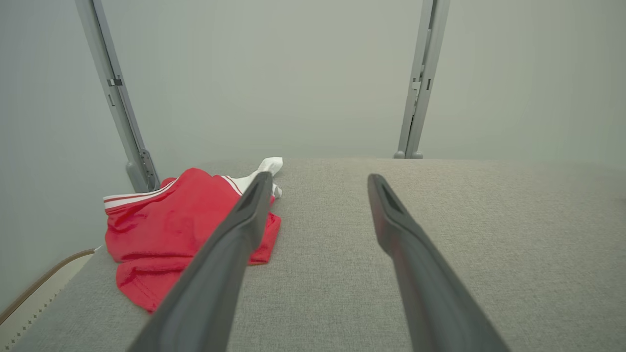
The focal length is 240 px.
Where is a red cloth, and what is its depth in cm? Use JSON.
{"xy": [164, 221], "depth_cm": 29.5}
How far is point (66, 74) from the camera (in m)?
0.549
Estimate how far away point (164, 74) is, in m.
0.774
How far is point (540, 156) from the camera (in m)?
0.877
